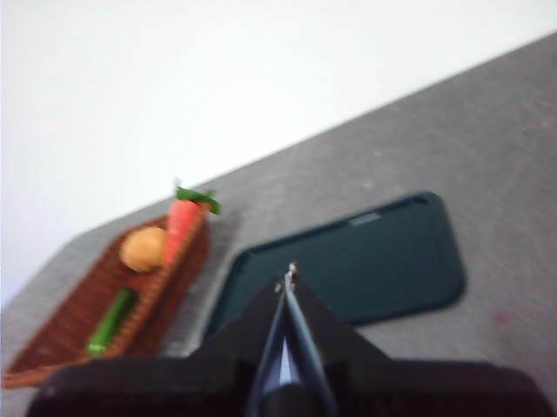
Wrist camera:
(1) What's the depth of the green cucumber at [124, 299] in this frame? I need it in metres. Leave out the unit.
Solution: 0.506
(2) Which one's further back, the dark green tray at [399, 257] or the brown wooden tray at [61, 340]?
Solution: brown wooden tray
